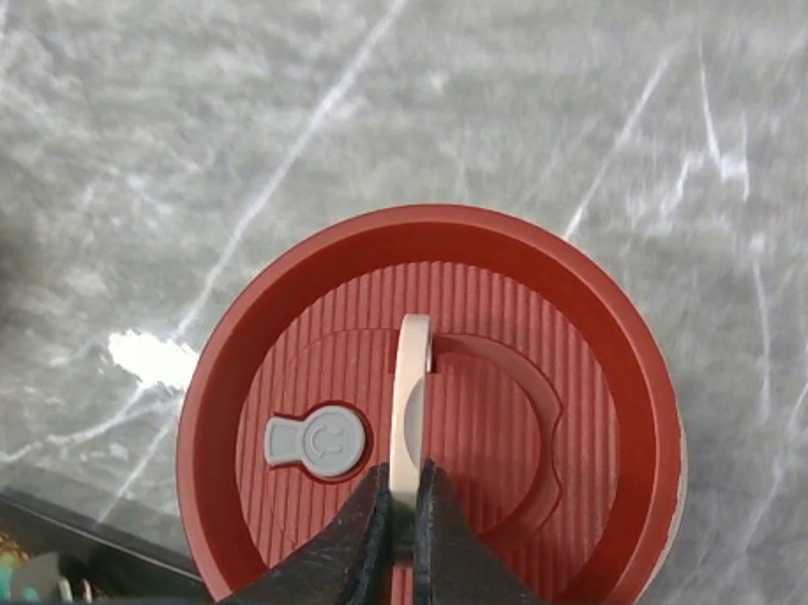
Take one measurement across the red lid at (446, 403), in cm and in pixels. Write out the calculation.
Real size ≈ 11.2 cm
Endpoints: (188, 398), (677, 408)
Size in pixels = √((677 - 188)² + (408 - 398)²) = 489 px
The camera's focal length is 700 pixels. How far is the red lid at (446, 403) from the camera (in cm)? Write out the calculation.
Distance from the camera = focal length × real size / size in pixels = 700 × 11.2 / 489 = 16.0 cm
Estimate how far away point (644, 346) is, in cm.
15.3
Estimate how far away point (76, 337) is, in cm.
29.1
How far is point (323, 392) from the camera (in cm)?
16.6
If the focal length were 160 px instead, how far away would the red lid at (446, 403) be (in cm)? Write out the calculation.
Distance from the camera = focal length × real size / size in pixels = 160 × 11.2 / 489 = 3.7 cm
